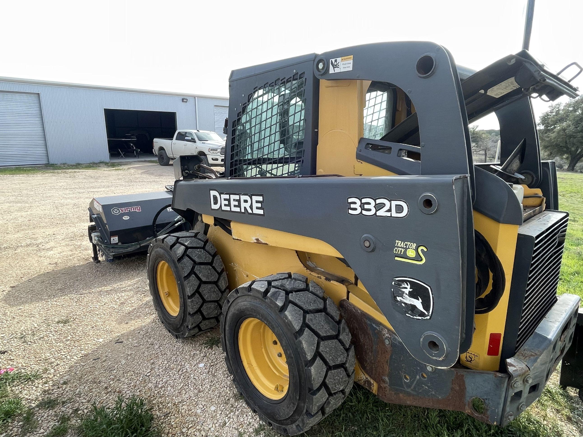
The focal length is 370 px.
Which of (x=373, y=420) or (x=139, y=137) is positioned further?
(x=139, y=137)

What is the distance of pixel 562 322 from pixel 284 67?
7.36 ft

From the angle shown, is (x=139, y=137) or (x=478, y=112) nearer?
(x=478, y=112)

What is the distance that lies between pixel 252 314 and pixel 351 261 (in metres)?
0.70

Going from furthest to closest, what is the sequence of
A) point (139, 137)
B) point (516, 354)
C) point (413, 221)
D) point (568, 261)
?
point (139, 137) → point (568, 261) → point (516, 354) → point (413, 221)

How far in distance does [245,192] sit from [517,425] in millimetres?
2131

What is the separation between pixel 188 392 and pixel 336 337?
129 cm

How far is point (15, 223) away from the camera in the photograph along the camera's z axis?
7568 millimetres

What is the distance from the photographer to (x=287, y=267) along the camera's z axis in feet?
8.14

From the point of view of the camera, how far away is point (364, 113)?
84.6 inches

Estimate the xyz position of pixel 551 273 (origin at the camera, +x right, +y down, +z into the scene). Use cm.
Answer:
(150, 31, 215)

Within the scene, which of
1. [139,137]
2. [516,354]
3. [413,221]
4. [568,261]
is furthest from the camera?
[139,137]

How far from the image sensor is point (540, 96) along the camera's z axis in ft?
6.76

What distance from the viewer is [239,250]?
297 centimetres

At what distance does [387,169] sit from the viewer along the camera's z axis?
1893mm

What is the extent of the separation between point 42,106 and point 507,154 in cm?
2291

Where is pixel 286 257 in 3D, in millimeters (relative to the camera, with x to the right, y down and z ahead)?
(-32, 255, 2461)

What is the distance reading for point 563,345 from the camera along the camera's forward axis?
2.20m

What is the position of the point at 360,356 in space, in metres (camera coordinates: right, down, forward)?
(0.38, 0.75, 2.04)

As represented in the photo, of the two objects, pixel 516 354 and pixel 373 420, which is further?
pixel 373 420

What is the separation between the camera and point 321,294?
2066mm

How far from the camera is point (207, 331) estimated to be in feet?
10.8

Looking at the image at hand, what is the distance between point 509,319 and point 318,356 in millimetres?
923
